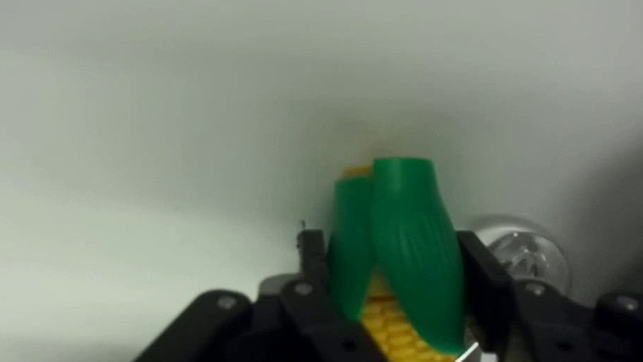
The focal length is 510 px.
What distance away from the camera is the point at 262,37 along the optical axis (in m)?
0.174

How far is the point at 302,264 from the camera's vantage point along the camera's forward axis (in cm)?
14.4

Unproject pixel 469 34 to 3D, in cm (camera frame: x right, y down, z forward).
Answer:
(4.8, -4.8, 17.3)

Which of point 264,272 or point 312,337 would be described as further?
point 264,272

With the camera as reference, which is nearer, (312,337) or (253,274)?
(312,337)

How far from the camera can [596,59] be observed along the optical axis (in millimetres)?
174

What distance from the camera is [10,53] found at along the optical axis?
0.175 meters

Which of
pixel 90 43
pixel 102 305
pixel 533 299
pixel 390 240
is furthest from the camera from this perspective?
pixel 102 305

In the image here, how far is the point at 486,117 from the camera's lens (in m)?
0.179

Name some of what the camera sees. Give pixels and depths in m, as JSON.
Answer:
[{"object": "yellow-and-green corn", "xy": [410, 244], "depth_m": 0.151}]

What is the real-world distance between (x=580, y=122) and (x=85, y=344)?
0.200 metres

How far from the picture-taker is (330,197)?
18.5 cm

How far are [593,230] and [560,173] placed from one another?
24 millimetres

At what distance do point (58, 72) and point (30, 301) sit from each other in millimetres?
90

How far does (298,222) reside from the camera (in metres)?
0.187

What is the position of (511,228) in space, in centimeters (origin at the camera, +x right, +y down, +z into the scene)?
(6.7, 1.7, 18.7)

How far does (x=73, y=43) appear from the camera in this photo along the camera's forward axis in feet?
0.573

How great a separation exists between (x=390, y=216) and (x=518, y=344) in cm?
5.5
